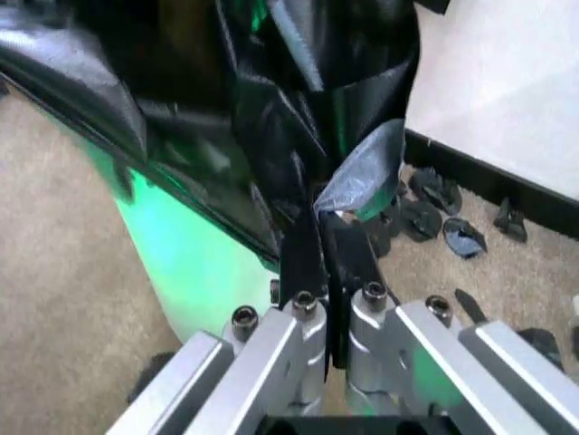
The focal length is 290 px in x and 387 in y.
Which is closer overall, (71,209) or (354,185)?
(354,185)

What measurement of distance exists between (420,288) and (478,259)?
0.12 m

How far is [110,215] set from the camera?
1.457 ft

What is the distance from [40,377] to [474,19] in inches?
25.78

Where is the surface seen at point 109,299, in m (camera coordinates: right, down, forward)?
(-0.226, 0.077, 0.374)

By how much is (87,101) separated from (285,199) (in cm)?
8.1

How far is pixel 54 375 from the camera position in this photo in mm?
324

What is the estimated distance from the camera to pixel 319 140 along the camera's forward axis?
0.416 feet

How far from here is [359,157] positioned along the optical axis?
0.13 m

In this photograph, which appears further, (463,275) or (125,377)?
(463,275)

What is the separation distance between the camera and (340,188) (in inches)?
4.96

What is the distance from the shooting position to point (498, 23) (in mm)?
412

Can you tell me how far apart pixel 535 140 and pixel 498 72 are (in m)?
0.11

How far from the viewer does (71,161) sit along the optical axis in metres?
0.49

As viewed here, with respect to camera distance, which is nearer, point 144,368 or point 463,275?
point 144,368

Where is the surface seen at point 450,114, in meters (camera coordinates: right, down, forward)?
(0.279, -0.134, 0.499)

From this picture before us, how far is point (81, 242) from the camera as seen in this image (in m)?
0.41
